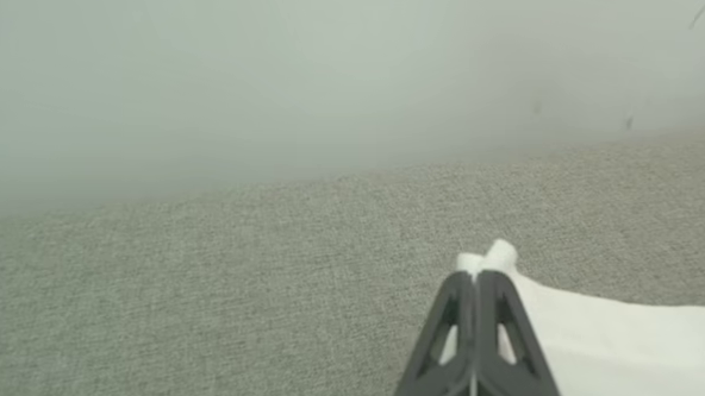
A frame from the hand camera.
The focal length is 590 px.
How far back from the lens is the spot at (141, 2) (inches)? Close to 11.5 inches.
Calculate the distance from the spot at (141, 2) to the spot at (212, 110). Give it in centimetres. approx 6.3 centimetres
